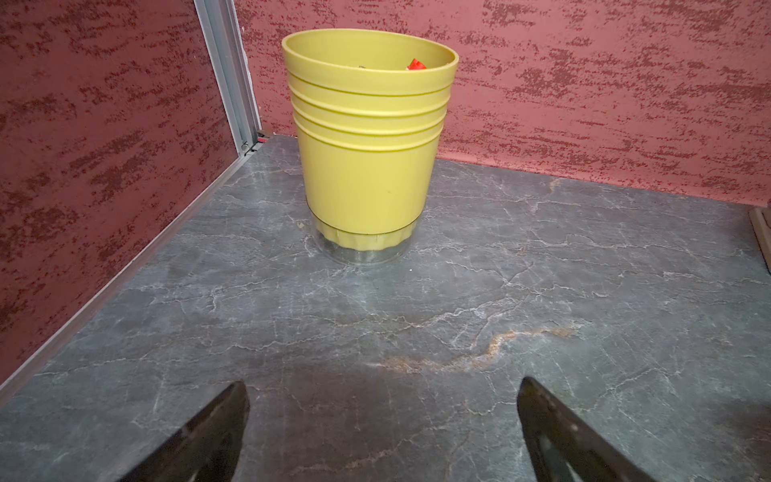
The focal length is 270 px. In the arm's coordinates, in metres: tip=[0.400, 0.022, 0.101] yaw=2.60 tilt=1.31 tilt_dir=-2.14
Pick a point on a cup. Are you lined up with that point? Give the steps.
Cup: at (368, 138)
Spot straight below the gripper: (370, 458)
Gap right in the image ≈ -0.010 m
Gap up in the image ≈ 0.122 m
Image right, in the arm's axes = (cos(yaw), sin(yaw)) = (cos(2.60), sin(2.60)) = (-0.857, 0.516)
Image up, in the arm's axes = (-sin(yaw), cos(yaw)) = (-0.516, -0.857)
Move = gap right * image right + gap up * image up = -0.010 * (-0.857, 0.516) + 0.122 * (-0.516, -0.857) = (-0.054, -0.110) m
Goal = tip + move = (0.400, 0.022) + (-0.054, -0.110) = (0.346, -0.088) m
Distance to move = sqrt((-0.054)^2 + (-0.110)^2) = 0.123 m
Lined up (within 0.02 m)? 0.123 >= 0.02, so no
